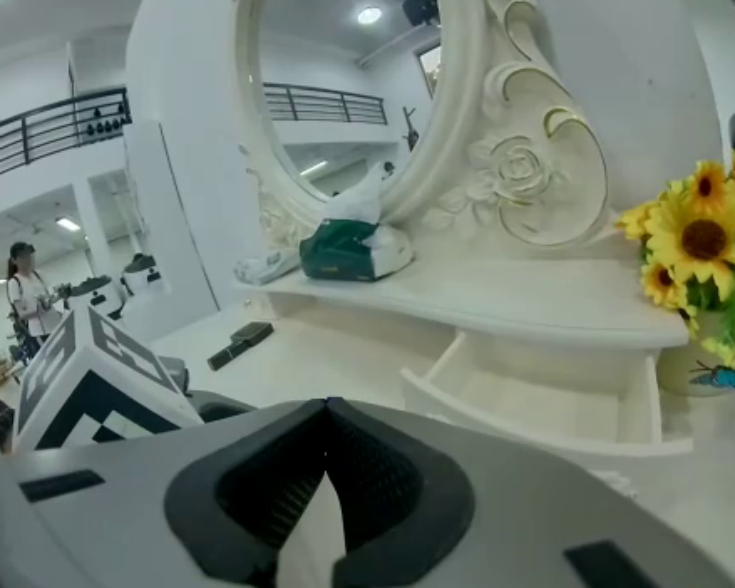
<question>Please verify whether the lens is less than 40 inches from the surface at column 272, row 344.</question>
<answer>yes</answer>
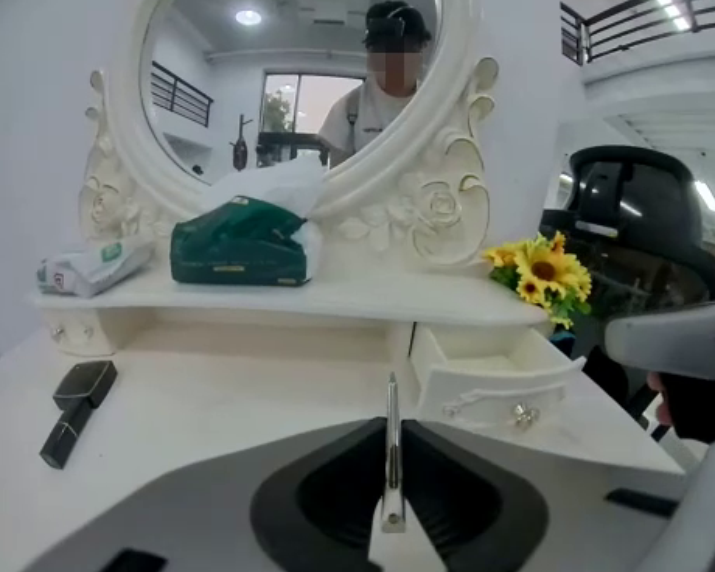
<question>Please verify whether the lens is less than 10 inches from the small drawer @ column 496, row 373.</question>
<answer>yes</answer>
